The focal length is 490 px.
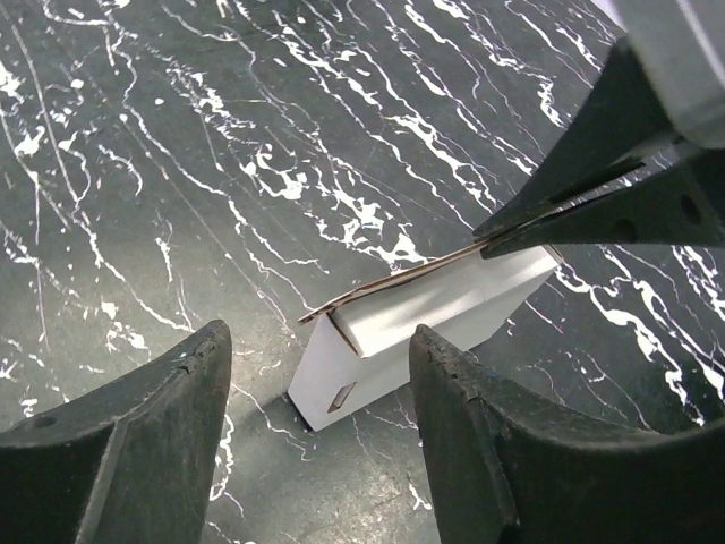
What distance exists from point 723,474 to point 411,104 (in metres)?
0.39

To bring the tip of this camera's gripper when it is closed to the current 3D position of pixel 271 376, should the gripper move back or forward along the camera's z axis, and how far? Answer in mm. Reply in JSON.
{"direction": "forward", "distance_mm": 104}

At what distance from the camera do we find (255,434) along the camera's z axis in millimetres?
236

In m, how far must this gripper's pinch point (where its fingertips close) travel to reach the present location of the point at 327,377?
0.07

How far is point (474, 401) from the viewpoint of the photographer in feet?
0.29

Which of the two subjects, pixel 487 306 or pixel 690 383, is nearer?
pixel 487 306

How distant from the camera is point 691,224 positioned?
0.393ft

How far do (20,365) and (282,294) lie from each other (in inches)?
5.19

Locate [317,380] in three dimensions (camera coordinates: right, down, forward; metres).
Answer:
(-0.020, 0.048, 0.218)

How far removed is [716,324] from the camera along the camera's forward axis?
41.3cm

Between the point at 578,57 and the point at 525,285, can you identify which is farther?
the point at 578,57

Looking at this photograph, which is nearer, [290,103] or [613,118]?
[613,118]

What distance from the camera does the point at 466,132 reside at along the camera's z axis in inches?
16.07

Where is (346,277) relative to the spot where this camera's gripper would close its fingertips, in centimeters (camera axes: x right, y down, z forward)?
(0.3, -1.6, 15.0)

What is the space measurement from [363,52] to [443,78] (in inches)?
2.96

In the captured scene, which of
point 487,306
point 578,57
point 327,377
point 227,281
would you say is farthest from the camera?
point 578,57

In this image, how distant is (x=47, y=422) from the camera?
7.3 cm

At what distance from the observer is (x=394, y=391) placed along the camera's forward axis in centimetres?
27.6

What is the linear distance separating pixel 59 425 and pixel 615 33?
0.71 meters

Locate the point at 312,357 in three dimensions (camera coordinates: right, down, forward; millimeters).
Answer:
(-22, 38, 214)

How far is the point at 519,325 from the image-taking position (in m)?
0.33

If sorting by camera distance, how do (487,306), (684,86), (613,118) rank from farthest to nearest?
(487,306) → (613,118) → (684,86)

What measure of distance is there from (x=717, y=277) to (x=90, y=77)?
0.52m

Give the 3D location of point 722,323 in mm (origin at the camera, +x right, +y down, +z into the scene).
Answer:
(292, 42, 416)

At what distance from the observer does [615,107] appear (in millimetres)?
127

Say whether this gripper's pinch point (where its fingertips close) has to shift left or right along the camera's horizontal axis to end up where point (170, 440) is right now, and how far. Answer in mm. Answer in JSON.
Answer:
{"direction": "left", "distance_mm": 22}

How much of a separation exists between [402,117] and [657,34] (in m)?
0.33
